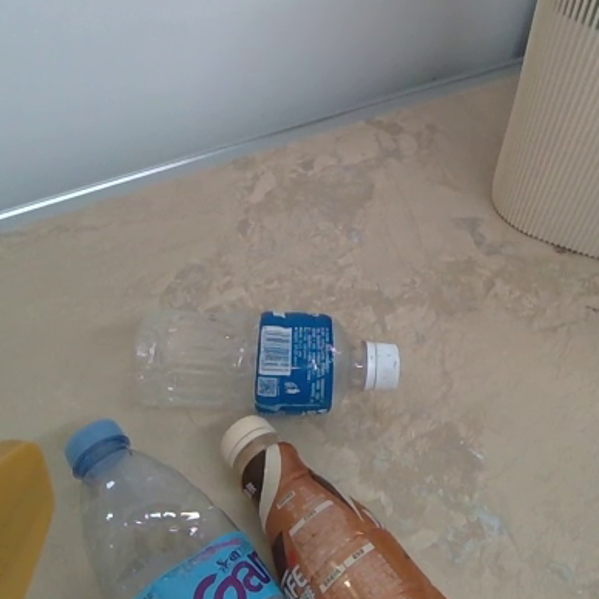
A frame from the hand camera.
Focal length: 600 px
To point right at the blue-capped bottle near (167,555), I need to shift 8.0 centimeters left and 18.4 centimeters down.
The lateral correction needed for the blue label near (295,372) is to the left.
The brown bottle near (338,562) sits 21.4 centimeters from the gripper's fingertips.
In camera coordinates, the blue label near (295,372) has a depth of 35.3 centimeters.
